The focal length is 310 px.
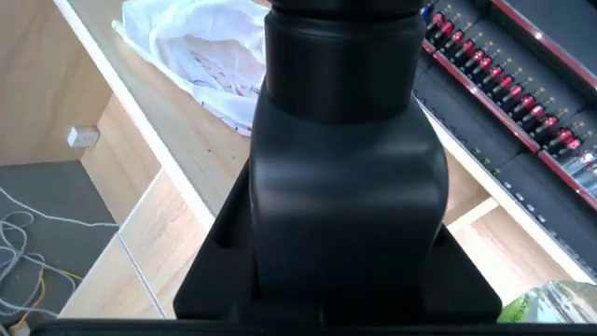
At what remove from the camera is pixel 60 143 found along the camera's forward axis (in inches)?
46.19

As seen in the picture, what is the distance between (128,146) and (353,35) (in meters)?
1.276

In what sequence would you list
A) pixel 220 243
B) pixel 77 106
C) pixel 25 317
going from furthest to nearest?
pixel 77 106 > pixel 25 317 > pixel 220 243

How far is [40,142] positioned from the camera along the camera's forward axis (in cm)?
111.6

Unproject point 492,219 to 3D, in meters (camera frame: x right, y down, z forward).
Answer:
(0.380, 0.099, 0.614)

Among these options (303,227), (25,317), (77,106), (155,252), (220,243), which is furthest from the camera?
(77,106)

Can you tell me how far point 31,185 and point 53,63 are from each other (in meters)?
0.498

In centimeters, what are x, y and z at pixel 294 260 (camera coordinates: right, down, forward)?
(-0.1, 1.9, 6.4)

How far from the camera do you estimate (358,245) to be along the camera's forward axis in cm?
6.1

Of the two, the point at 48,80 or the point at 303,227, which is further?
the point at 48,80

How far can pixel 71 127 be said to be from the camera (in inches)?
45.45

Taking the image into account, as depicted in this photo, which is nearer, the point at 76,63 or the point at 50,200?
the point at 76,63

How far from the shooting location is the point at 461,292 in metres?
0.069

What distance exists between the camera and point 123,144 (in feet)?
3.828

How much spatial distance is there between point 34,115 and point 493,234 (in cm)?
136.7

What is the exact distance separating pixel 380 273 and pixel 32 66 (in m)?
1.211

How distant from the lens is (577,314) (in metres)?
0.244

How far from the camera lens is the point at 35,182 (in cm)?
116.6

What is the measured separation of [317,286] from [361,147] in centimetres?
3.2

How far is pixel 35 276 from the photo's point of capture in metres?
0.975

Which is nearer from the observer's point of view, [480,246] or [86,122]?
[480,246]

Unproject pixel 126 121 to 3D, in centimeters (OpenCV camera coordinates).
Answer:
(-63.8, -17.7, 113.9)

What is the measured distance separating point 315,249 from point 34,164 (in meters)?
1.538
